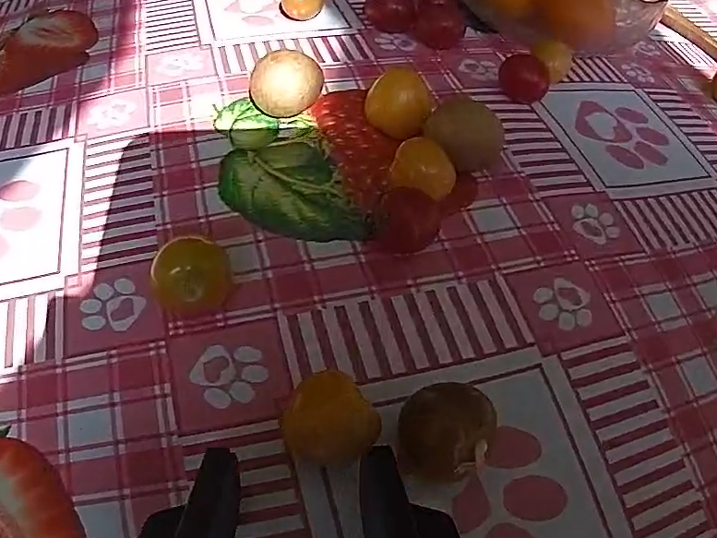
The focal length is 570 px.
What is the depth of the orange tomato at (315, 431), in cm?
12.5
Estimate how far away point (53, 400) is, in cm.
13.7
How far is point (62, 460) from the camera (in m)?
0.13
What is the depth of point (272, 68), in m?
0.18
